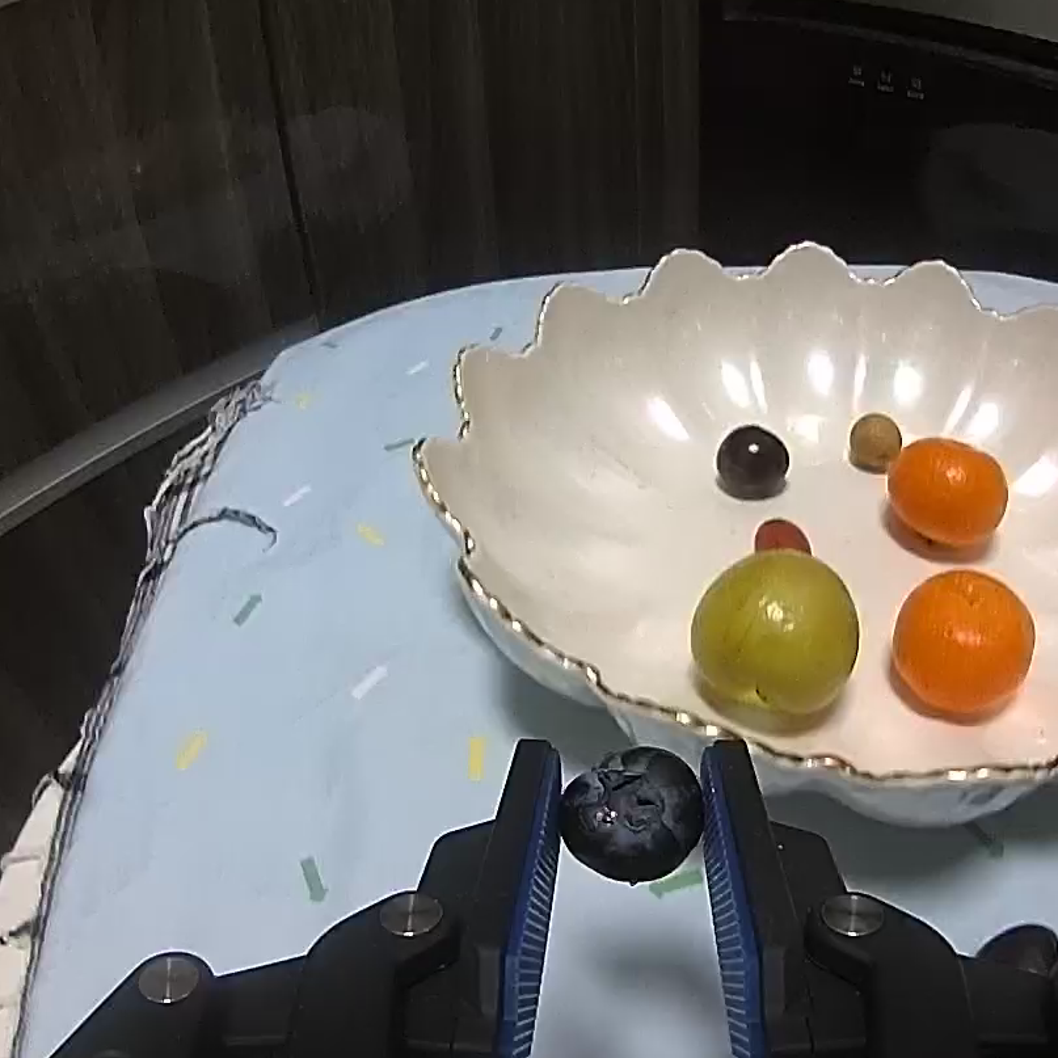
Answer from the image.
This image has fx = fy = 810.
If a sonar at the camera pinged, whose echo would come back first, the blueberry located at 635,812 or the green fruit located at 772,628? -> the blueberry
If only the right half of the picture were kept, would the green fruit located at 772,628 be cropped out? -> no
If the lens is focused on the green fruit located at 772,628, should I tell the photographer to turn the focus farther or nearer to sharpen the blueberry? -> nearer
